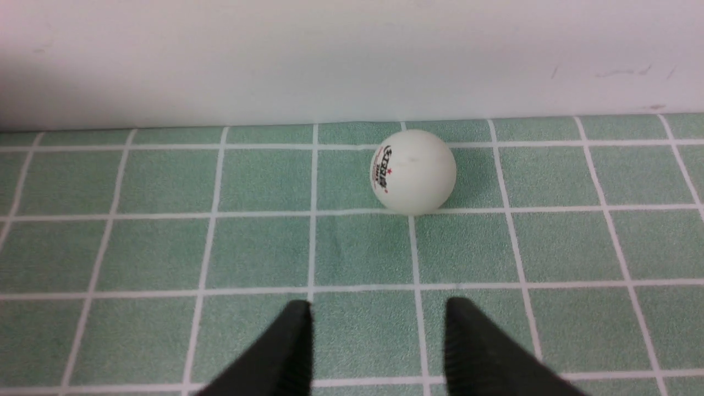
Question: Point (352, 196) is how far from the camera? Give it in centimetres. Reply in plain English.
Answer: Around 24.3 centimeters.

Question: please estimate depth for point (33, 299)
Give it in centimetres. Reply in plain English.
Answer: 20.9 centimeters or so.

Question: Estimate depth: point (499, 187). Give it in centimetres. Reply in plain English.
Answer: Depth: 25.0 centimeters.

